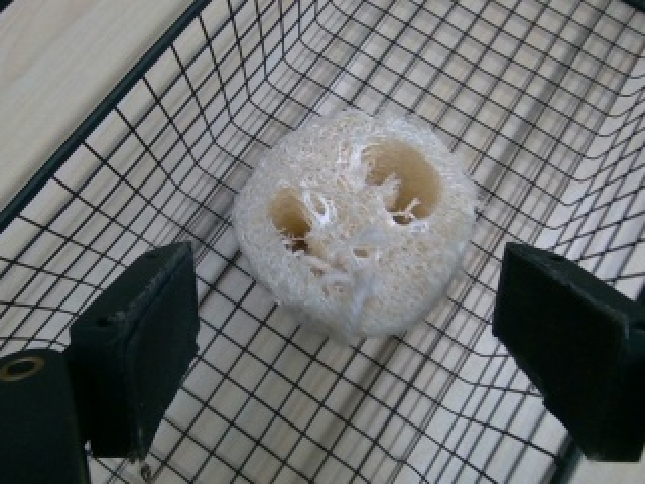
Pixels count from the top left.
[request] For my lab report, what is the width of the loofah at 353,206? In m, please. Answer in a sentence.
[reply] A gripper closing on the loofah at 353,206 needs an opening of about 0.057 metres.
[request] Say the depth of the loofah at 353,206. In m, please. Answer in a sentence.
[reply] The distance from the camera to the loofah at 353,206 comes out to 0.108 metres.
